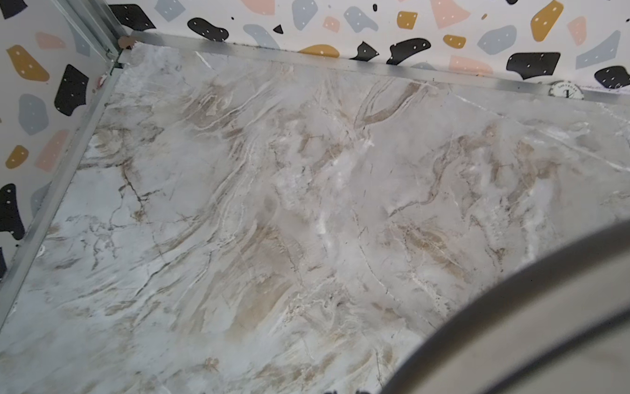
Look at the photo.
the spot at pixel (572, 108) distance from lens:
0.338m
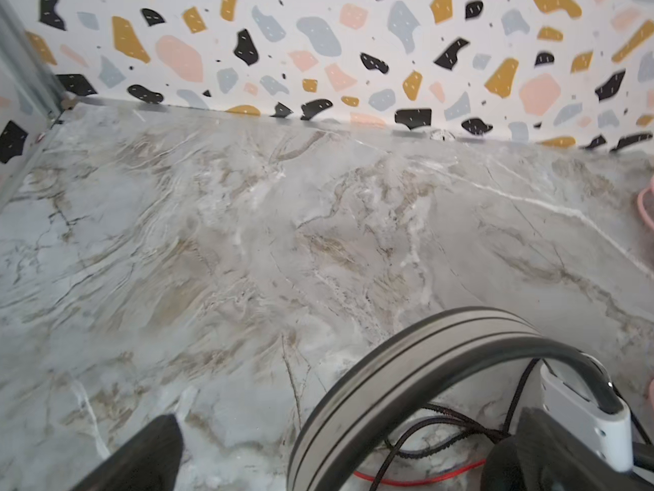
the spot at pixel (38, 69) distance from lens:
0.480m
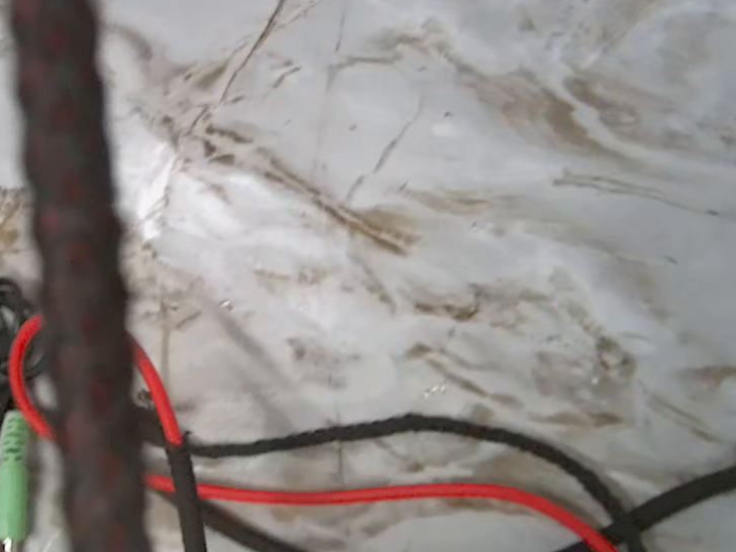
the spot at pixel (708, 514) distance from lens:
0.184m
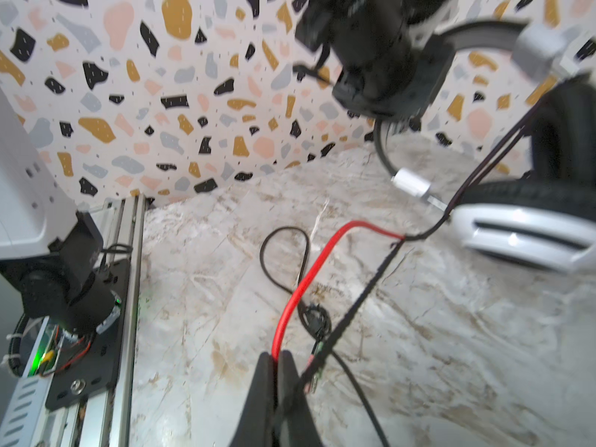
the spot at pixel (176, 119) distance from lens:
0.521m
